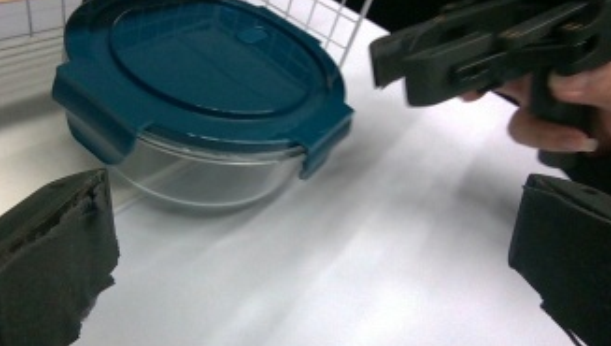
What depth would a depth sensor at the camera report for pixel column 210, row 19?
The depth is 23.9 centimetres.
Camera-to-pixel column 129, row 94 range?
17.2 centimetres or so.
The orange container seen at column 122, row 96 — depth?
I don't see the orange container anywhere in the frame.
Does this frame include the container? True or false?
True
